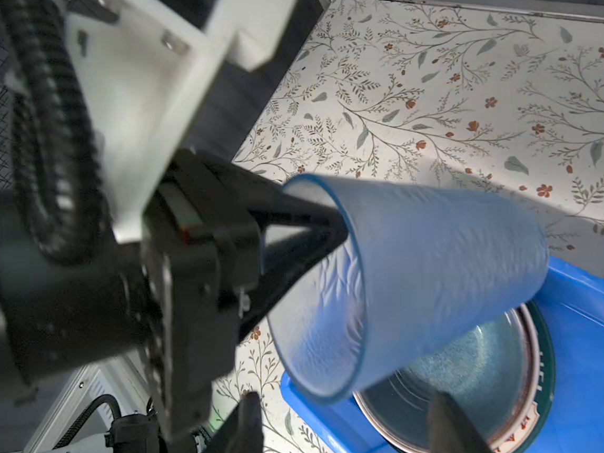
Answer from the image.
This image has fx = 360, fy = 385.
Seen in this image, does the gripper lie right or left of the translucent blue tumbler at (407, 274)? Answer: Left.
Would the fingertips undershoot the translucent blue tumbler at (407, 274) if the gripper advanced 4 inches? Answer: No.
